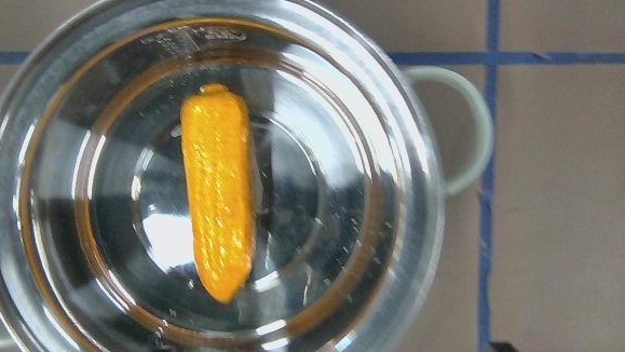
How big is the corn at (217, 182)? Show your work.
Physical span ≈ 14.0 cm
Endpoints: (213, 84), (223, 302)
Span in the image = √((223 − 213)² + (302 − 84)²) = 218 px
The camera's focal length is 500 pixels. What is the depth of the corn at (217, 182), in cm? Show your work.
Distance from the camera = focal length × physical span / span in the image = 500 × 14.0 / 218 = 32.1 cm
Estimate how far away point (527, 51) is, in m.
0.38
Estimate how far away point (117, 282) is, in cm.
33.2
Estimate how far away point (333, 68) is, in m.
0.28
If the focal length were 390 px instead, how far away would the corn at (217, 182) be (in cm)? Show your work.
Distance from the camera = focal length × physical span / span in the image = 390 × 14.0 / 218 = 25.0 cm
